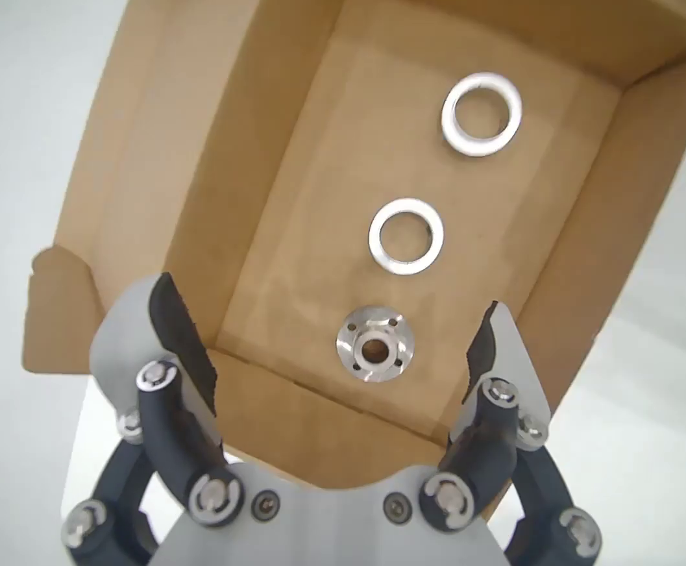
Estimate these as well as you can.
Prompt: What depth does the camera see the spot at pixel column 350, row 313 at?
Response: 23.0 centimeters

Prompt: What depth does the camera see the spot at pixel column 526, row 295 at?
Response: 21.8 centimeters

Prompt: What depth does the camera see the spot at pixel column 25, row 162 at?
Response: 82.2 centimeters

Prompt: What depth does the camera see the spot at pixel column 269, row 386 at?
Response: 22.4 centimeters

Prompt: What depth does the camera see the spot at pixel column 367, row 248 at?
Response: 22.5 centimeters

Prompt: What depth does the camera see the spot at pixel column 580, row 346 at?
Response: 16.5 centimeters

